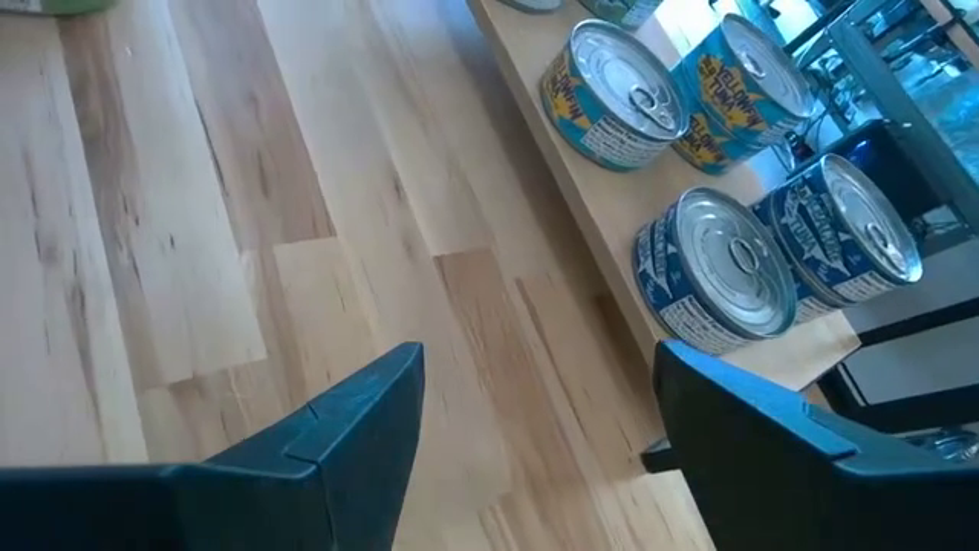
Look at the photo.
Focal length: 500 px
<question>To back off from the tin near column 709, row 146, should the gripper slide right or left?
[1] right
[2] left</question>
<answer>2</answer>
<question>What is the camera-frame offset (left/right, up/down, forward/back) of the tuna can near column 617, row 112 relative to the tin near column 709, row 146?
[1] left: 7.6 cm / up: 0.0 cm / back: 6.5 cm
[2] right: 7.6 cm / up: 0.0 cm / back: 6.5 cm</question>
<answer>1</answer>
